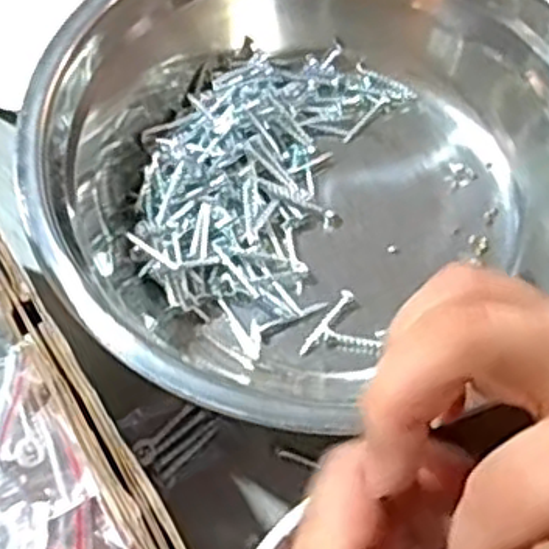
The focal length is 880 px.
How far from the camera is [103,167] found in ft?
1.397

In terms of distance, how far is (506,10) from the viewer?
1.304 feet

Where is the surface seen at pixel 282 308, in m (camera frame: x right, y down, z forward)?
(0.004, 0.015, 0.386)

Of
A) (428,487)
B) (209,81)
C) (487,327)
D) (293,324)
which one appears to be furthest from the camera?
(209,81)

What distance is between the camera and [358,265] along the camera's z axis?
401mm

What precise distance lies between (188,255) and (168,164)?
0.045m

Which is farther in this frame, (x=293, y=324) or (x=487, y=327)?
(x=293, y=324)

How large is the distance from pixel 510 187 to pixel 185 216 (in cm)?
15.1

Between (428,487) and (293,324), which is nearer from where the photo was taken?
(428,487)

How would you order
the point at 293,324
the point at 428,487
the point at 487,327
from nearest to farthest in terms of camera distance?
the point at 487,327 → the point at 428,487 → the point at 293,324

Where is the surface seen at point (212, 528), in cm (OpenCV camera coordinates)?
(-2.3, 9.7, 34.6)

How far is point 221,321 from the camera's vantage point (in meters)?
0.384

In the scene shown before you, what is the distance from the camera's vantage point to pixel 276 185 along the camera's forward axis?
408 mm

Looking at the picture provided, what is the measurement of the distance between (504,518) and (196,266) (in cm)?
21.0

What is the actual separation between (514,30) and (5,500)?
0.291 metres

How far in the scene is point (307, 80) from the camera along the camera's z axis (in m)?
0.438

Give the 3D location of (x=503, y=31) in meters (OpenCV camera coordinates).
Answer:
(0.107, -0.114, 0.400)

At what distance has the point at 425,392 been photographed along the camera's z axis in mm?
206

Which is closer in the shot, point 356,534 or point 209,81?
point 356,534

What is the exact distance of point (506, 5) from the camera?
1.303ft

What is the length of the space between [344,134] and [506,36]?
0.091 meters

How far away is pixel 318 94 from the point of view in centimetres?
43.6

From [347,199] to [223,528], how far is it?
6.30 inches
